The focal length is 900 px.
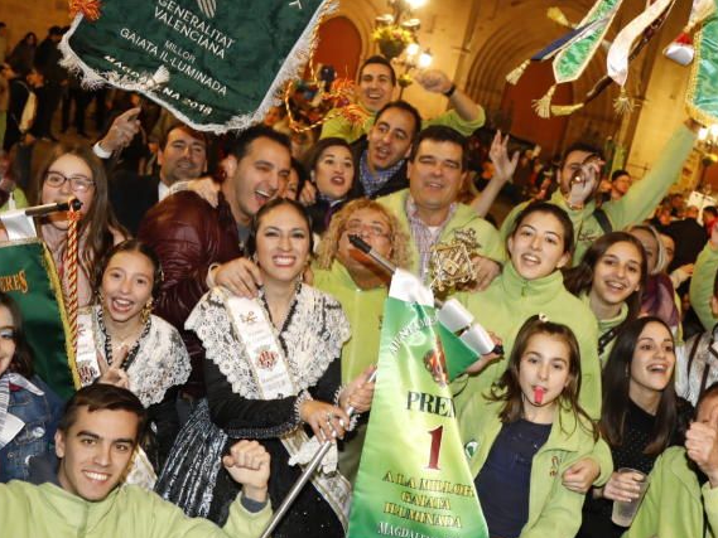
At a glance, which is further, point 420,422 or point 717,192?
point 717,192

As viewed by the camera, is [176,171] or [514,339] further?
[176,171]

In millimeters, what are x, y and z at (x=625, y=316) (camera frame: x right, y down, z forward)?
(1368, 249, 4543)

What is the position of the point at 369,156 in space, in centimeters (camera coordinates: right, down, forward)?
(7, -71, 568)

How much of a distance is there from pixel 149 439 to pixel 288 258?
90 centimetres

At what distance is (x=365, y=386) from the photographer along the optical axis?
3293 mm

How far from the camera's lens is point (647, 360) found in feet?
12.6

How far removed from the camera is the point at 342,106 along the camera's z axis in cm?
626

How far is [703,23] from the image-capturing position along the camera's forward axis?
157 inches

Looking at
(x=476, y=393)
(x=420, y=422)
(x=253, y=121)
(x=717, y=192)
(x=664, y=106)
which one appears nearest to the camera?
(x=420, y=422)

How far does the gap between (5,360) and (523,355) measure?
190 cm

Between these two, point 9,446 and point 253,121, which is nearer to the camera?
point 9,446

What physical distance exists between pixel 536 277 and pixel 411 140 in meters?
1.83

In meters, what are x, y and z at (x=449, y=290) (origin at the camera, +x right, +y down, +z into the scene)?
(0.43, 0.10, 4.23)

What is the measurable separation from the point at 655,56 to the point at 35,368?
2456 cm

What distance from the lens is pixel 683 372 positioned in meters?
4.61

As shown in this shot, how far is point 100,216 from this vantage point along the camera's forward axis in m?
4.20

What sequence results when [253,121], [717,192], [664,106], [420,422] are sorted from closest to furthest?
[420,422] → [253,121] → [717,192] → [664,106]

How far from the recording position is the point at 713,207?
14300 millimetres

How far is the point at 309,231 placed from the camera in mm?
3691

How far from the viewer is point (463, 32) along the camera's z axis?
83.0 ft

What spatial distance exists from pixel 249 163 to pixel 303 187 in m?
0.83

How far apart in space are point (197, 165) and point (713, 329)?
3.11 metres
